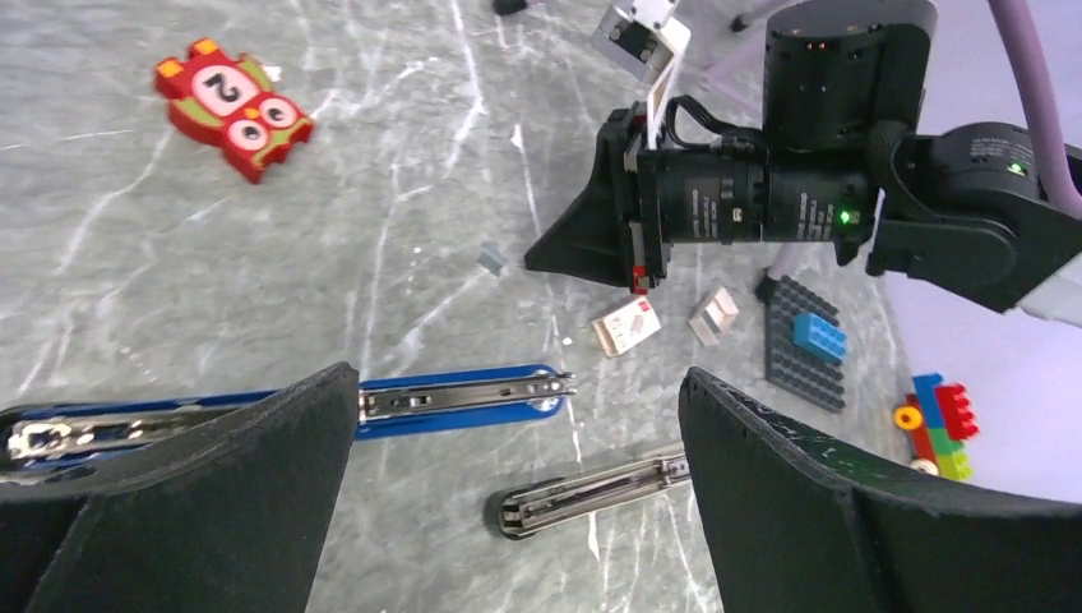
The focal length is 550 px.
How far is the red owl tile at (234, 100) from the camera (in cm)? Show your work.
Physical size ≈ 5.3 cm
Edge pixels: (194, 139), (264, 72)
Size in the image = √((264 - 194)² + (139 - 72)²) = 97 px
Distance from the camera = focal length · physical size / size in the image = 550 · 5.3 / 97 = 30.1 cm
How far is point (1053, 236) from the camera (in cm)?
23.6
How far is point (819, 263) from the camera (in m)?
0.67
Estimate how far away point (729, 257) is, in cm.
56.0
